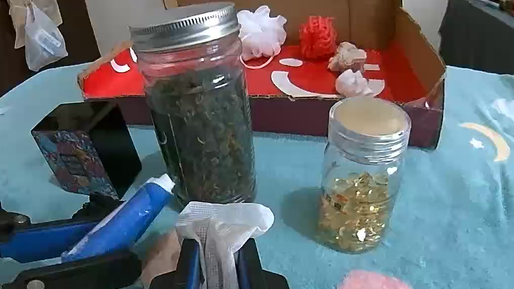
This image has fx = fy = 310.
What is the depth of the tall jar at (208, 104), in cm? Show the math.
Actual span ≈ 5.4 cm
Endpoints: (150, 112), (249, 100)
Apparent span = √((249 − 150)² + (112 − 100)²) = 100 px
Distance = focal length × actual span ÷ apparent span = 310 × 5.4 ÷ 100 = 16.7 cm
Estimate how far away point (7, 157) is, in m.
0.33
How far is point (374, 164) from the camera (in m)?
0.13
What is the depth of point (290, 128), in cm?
25.7
